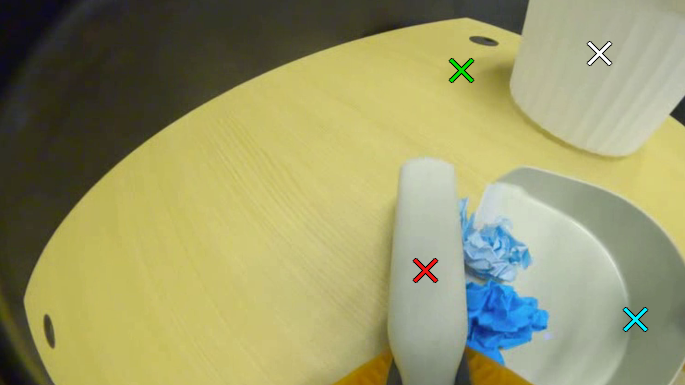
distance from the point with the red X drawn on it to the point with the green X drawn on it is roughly 370 mm
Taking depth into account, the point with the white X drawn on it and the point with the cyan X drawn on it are 261 mm apart.
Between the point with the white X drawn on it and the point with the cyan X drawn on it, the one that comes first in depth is the point with the cyan X drawn on it.
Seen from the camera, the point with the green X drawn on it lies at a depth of 375 mm.
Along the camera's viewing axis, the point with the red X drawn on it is 131 mm out.
